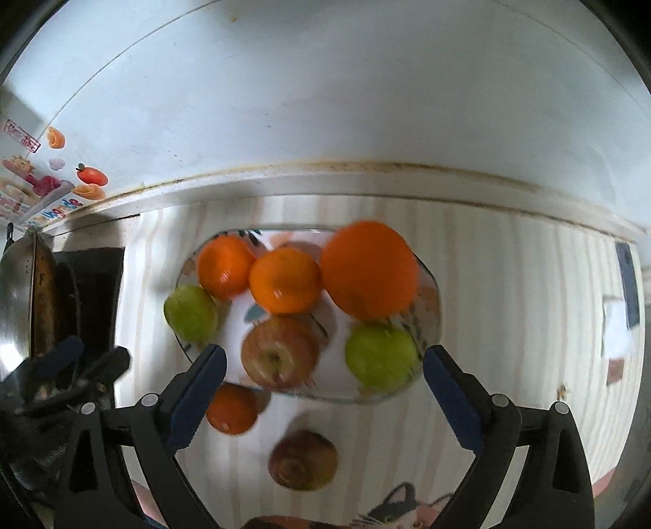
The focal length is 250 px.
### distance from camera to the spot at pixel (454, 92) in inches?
5.1 inches

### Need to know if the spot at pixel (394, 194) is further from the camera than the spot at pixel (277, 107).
yes

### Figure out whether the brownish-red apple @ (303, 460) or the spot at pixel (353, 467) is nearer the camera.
the brownish-red apple @ (303, 460)

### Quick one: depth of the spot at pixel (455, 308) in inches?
9.3 inches

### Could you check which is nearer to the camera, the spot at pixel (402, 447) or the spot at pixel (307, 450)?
the spot at pixel (307, 450)

